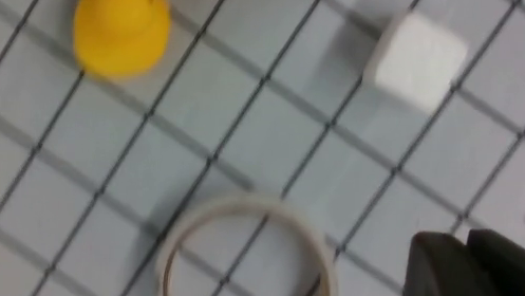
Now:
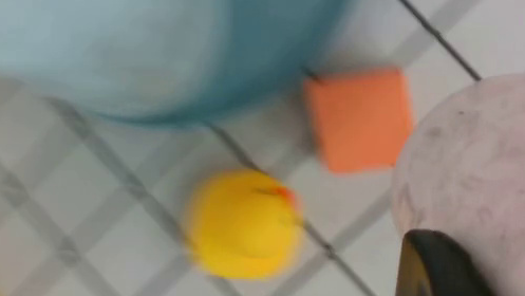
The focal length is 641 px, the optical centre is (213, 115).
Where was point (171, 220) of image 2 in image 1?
[54, 49]
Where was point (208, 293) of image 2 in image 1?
[105, 105]
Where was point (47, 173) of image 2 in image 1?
out of view
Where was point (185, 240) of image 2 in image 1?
[71, 63]
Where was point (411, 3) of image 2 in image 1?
out of view
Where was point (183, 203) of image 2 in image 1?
[60, 30]
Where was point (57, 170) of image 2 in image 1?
out of view
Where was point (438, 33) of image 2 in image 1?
out of view
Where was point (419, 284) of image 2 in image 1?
on the gripper
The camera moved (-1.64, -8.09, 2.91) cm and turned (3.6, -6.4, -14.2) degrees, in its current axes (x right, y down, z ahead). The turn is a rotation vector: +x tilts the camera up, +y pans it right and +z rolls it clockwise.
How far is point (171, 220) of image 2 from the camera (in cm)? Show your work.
In image 1: (54, 49)
Lens distortion: small
Without the rotation = (54, 49) rotated by (-3.6, 6.4, 14.2) degrees = (144, 63)
Disparity in y = 63 - 220 = -157 px
Pixels from centre = 63 - 115 = -52 px
Depth = (focal length · move down - pixels from centre · move ahead) / disparity = (641 · (-8.09) - (-52) · 2.91) / (-157) = (-5185.69 - (-151.32)) / (-157) = -5034.37 / (-157) = 32.1 cm
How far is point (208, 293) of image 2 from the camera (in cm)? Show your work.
In image 1: (105, 105)
Lens distortion: small
Without the rotation = (105, 105) rotated by (-3.6, 6.4, 14.2) degrees = (178, 128)
Disparity in y = 128 - 293 = -165 px
Pixels from centre = 128 - 115 = 13 px
Depth = (focal length · move down - pixels from centre · move ahead) / disparity = (641 · (-8.09) - 13 · 2.91) / (-165) = (-5185.69 - 37.83) / (-165) = -5223.52 / (-165) = 31.7 cm
